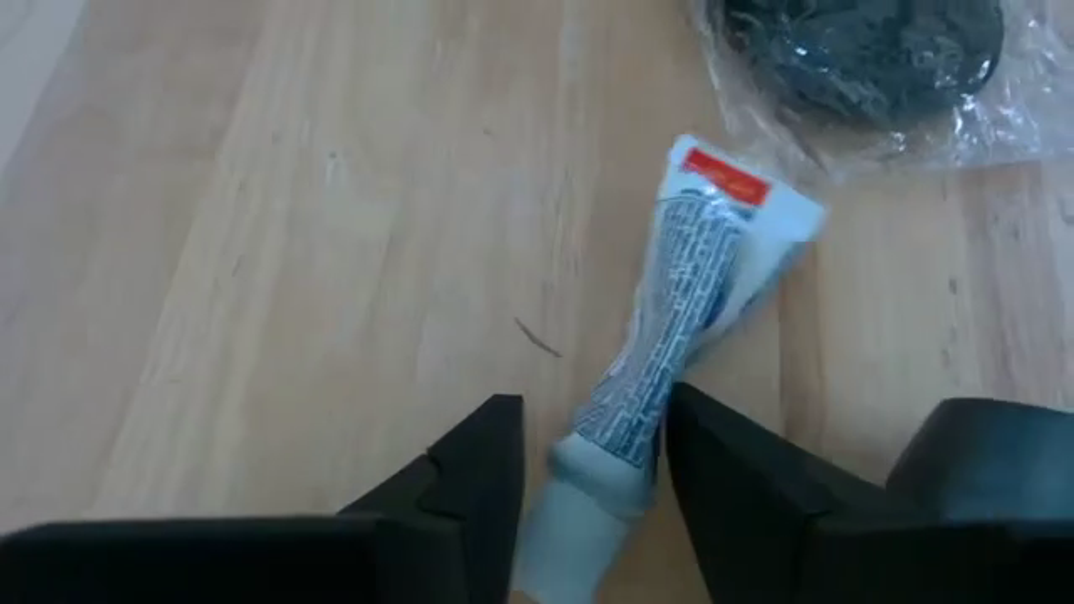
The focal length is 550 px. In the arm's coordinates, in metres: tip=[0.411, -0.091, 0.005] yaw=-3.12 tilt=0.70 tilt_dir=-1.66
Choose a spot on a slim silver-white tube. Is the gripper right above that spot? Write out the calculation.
Slim silver-white tube: pixel (682, 336)
Spot straight below the gripper: (591, 403)
Gap right in the image: about 0.015 m
Gap up in the image: about 0.011 m
Image right, in the arm's axes = (cos(yaw), sin(yaw)) = (cos(-3.12), sin(-3.12)) = (-1.000, -0.022)
Image up, in the arm's axes = (-sin(yaw), cos(yaw)) = (0.022, -1.000)
Move = gap right * image right + gap up * image up = 0.015 * (-1.000, -0.022) + 0.011 * (0.022, -1.000) = (-0.015, -0.011) m
Goal = tip + move = (0.411, -0.091) + (-0.015, -0.011) = (0.396, -0.102) m
Length of the move = sqrt((-0.015)^2 + (-0.011)^2) = 0.019 m
Lined up (within 0.02 m)? 0.019 < 0.02, so yes
